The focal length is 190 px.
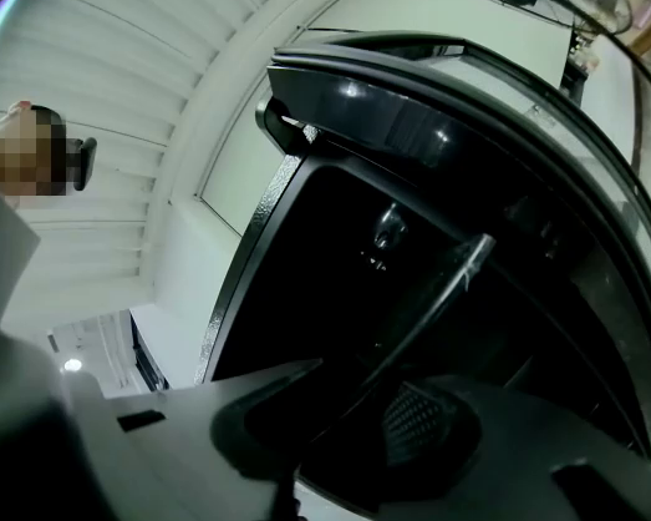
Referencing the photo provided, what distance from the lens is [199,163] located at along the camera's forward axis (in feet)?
4.481

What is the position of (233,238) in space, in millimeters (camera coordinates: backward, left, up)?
(-1244, 639, 151)

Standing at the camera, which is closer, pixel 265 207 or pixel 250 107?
pixel 265 207

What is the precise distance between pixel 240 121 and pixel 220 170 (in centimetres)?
42.1

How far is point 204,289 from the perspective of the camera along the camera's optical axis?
122.5 cm

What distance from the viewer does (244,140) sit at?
4.063ft

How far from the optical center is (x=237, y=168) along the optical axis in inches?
50.36

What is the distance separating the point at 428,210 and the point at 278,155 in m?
1.253

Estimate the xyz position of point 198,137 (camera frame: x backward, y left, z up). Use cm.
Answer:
(-122.7, 104.5, 98.4)

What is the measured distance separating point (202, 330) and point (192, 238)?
0.706 m

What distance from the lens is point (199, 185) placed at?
1473 mm

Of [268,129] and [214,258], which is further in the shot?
[214,258]

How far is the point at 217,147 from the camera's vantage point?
1.365 m

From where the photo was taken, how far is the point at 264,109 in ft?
0.374

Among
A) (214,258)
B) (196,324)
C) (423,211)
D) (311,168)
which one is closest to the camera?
(423,211)

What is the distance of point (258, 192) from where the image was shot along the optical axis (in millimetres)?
1202

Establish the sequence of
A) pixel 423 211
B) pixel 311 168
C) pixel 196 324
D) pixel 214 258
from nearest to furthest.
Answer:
1. pixel 423 211
2. pixel 311 168
3. pixel 214 258
4. pixel 196 324

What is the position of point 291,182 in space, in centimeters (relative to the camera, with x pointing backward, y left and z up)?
(-14.6, 2.8, 6.3)

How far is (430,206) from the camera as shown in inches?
4.28

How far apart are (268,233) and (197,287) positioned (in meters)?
1.451

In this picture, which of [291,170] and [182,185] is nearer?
[291,170]

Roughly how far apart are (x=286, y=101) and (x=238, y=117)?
1.720 m

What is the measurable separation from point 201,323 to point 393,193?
5.402 feet
